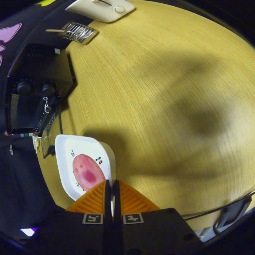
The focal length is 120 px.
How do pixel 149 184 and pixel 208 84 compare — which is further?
pixel 149 184

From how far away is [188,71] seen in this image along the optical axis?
15.9 centimetres

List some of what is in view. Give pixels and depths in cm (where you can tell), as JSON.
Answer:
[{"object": "wooden handle", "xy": [55, 31]}, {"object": "white pop-up toaster", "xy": [103, 7]}, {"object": "black toaster oven", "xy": [36, 65], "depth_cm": 18.3}, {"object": "wooden table", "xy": [170, 106], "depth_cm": 18.1}, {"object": "white plate", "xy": [66, 150]}]

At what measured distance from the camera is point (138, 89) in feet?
0.682

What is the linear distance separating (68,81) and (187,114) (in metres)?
0.273

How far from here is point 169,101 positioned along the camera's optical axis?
18.2 centimetres

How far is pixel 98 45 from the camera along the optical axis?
23.8 centimetres

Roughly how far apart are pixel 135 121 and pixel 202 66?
17.2 cm

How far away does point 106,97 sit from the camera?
242 mm

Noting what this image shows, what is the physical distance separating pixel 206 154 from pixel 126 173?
0.509ft

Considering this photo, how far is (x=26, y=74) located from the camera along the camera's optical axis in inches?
6.20

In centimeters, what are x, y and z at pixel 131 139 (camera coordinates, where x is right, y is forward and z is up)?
(0.6, 21.6, -2.6)

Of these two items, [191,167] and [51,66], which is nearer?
[191,167]

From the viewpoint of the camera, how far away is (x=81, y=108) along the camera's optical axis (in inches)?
10.83

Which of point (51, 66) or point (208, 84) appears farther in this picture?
point (51, 66)

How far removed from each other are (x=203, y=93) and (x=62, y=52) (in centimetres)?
41.6

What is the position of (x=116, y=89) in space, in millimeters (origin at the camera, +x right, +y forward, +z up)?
(-20, 229, 87)

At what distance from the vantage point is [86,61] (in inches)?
10.12
